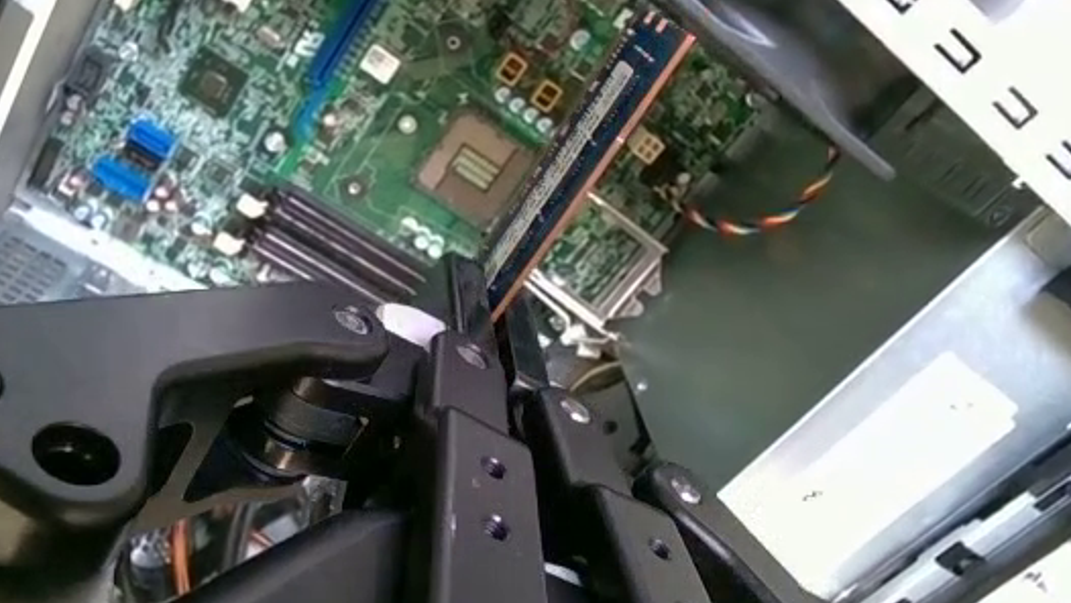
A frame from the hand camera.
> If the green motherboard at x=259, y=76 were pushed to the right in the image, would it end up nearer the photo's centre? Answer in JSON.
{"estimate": "yes"}
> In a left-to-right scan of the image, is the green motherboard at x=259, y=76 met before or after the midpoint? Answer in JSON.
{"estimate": "before"}
